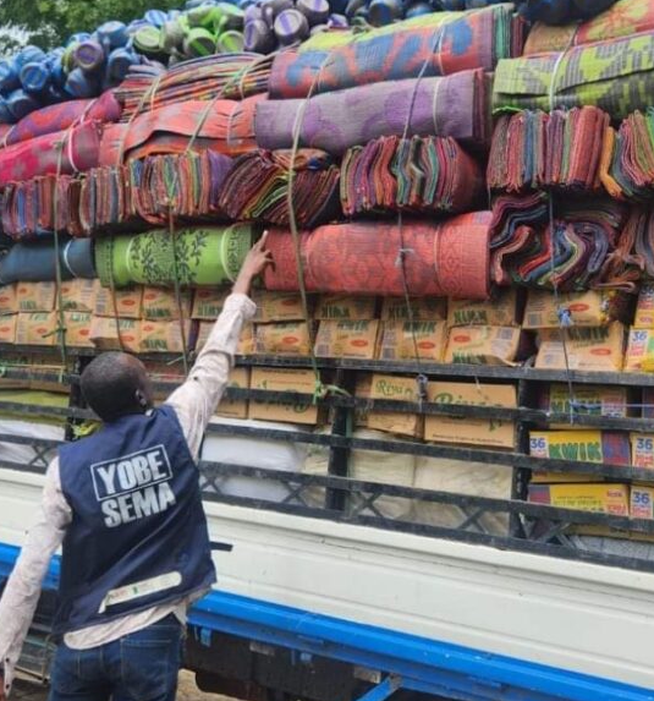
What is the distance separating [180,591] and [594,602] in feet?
3.74

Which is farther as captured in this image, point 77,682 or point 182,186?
point 182,186

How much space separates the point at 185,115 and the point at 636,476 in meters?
2.28

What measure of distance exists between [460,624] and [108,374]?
1.27m

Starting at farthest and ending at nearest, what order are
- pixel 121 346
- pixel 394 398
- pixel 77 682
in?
pixel 121 346 → pixel 394 398 → pixel 77 682

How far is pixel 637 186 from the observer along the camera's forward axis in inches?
120

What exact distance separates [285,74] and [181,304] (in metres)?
0.98

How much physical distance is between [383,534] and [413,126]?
4.38ft

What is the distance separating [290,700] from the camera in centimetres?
411

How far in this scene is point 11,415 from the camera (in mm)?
4867

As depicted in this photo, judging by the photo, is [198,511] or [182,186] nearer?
[198,511]

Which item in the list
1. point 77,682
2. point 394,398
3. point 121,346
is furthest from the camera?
point 121,346

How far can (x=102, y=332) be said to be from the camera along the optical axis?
4399mm

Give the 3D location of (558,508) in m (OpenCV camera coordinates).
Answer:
(0.66, 0.45, 3.05)

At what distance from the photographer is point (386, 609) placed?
3352 mm

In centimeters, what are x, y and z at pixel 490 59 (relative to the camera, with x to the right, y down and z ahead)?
(55, -98, 347)

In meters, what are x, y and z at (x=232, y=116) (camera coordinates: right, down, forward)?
(-0.37, -0.91, 4.08)

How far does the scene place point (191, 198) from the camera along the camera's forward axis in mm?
3946

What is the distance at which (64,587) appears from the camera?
302 cm

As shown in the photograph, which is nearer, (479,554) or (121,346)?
(479,554)

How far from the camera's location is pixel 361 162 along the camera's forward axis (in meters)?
3.56

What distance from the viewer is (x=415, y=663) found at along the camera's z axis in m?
3.27

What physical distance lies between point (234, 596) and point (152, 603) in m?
0.86
